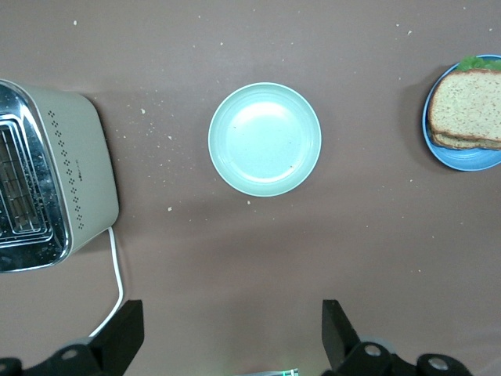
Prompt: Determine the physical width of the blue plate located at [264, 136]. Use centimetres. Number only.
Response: 19.8

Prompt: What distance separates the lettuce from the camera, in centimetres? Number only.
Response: 51.0

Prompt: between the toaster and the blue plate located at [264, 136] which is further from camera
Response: blue plate

